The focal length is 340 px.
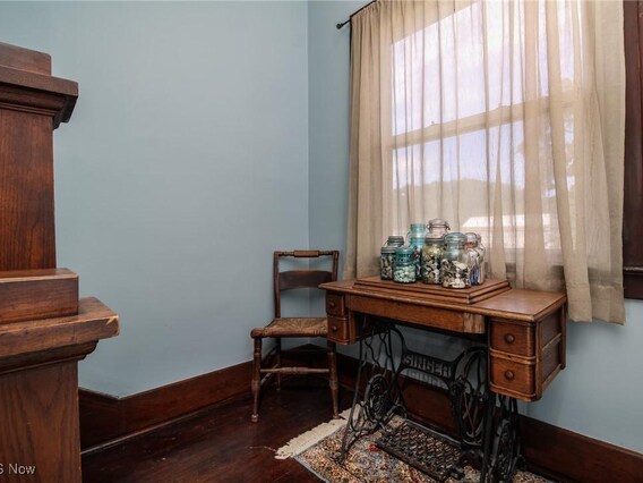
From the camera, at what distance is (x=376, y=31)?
1.89 metres

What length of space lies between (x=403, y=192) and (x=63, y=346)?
5.36 ft

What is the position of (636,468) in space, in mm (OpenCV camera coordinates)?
(1100, 791, 1140)

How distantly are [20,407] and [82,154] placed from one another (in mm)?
1631

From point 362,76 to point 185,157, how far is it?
1.10 meters

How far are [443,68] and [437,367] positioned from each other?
1389 millimetres

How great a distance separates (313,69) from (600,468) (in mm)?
2655

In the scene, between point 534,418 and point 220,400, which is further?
point 220,400

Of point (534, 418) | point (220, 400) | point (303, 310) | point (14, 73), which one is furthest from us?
point (303, 310)

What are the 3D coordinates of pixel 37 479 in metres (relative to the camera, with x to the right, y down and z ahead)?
(-0.27, 0.22, 0.33)

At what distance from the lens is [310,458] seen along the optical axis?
149cm

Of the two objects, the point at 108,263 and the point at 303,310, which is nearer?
the point at 108,263

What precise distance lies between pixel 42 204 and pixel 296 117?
220 cm

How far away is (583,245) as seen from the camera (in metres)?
1.15

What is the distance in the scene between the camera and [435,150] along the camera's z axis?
1641 mm

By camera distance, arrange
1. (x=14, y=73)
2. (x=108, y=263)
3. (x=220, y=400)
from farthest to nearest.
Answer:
(x=220, y=400), (x=108, y=263), (x=14, y=73)

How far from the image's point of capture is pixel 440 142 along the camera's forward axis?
62.6 inches

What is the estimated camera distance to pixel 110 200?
66.7 inches

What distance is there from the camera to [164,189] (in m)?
1.86

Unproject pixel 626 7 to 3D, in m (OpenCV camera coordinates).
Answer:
(1.05, -0.81, 1.13)

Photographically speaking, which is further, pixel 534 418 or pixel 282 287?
pixel 282 287

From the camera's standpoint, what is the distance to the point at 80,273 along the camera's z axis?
161 centimetres

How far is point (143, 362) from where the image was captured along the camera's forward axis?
178cm
